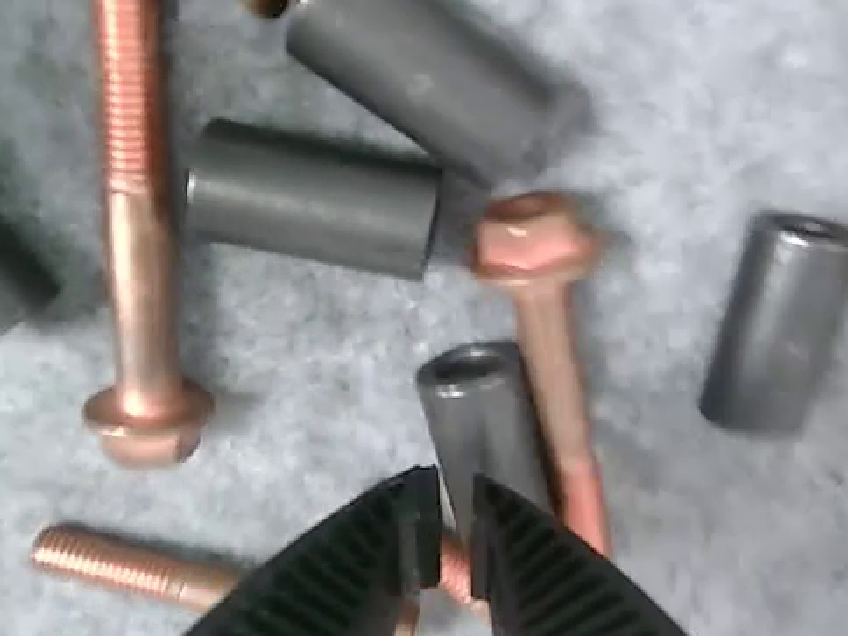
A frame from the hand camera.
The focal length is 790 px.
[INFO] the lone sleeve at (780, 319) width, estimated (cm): 1.8
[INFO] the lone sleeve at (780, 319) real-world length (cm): 3.7
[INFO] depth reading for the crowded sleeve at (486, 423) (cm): 13.0
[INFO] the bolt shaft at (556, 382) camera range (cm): 13.3
